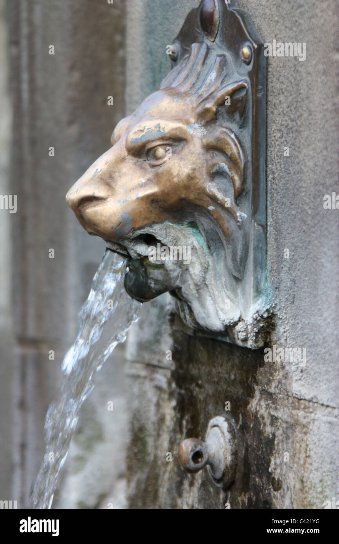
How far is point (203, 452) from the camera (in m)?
1.41
